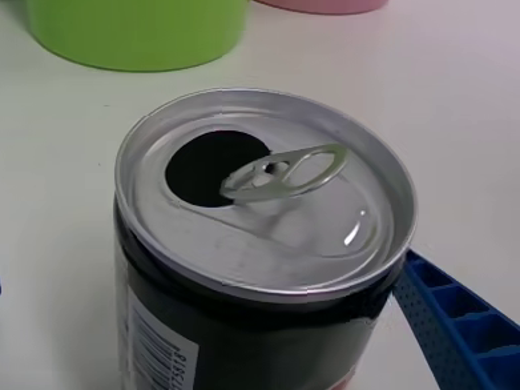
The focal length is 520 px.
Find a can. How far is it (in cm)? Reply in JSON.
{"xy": [250, 268], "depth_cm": 7.9}
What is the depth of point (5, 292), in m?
0.188
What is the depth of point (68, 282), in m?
0.193
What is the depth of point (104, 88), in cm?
30.1
